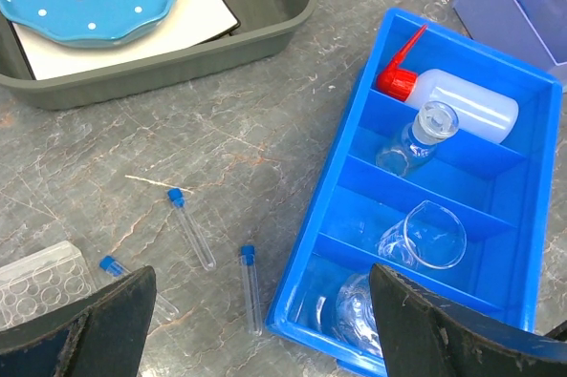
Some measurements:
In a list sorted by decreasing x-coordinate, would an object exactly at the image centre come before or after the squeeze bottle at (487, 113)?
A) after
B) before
A) after
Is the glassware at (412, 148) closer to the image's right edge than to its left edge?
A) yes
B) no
A) yes
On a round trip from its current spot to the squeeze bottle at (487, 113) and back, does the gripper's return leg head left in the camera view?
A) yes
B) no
A) yes
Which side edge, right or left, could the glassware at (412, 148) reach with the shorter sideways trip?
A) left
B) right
B) right
